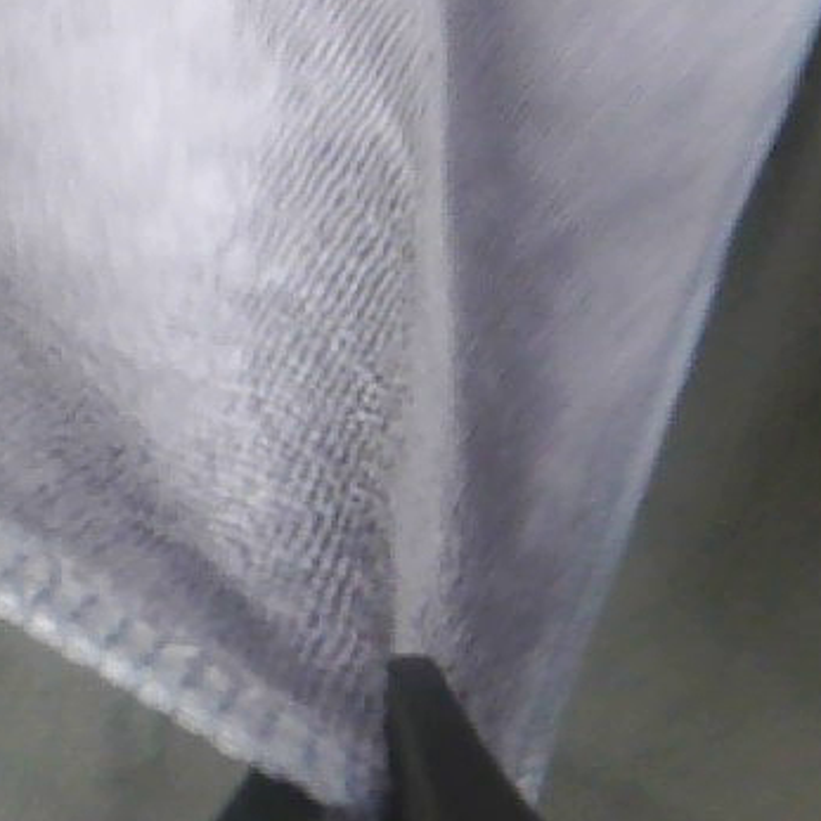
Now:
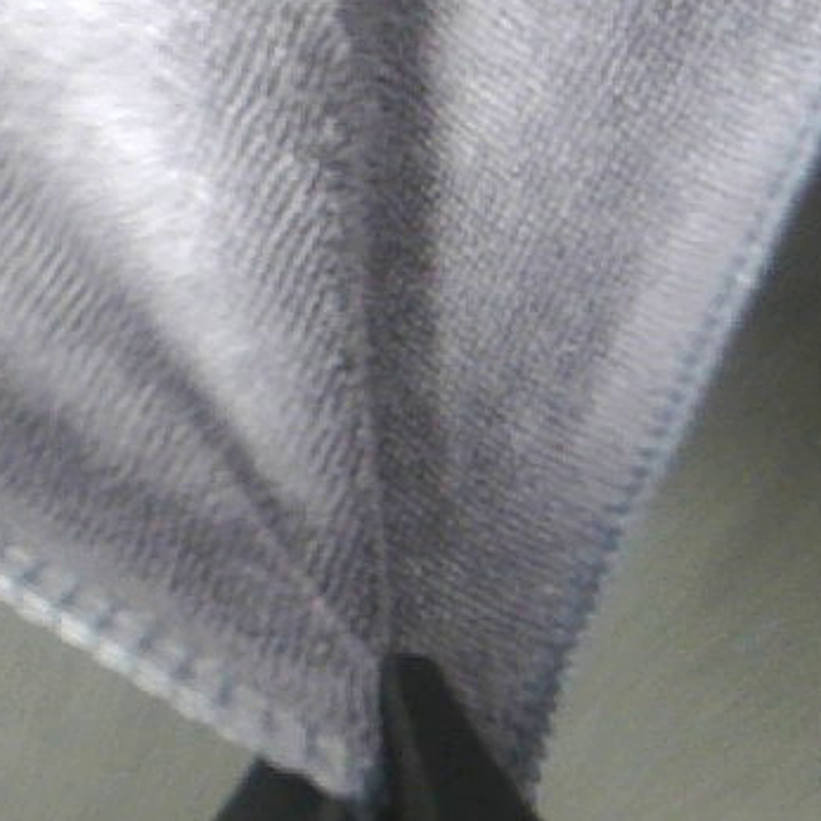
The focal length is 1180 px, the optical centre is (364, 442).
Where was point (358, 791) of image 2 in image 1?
on the gripper
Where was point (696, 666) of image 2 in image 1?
out of view
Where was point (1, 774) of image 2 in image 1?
out of view
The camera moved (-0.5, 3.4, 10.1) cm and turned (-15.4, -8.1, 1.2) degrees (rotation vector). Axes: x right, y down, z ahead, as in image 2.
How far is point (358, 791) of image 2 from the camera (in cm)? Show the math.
Same point in image 1: it moves with the camera, so can't triangulate
Depth ≈ 9.4 cm
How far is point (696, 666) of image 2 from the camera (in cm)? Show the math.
Same point in image 1: out of view, so can't triangulate
Depth ≈ 19.8 cm
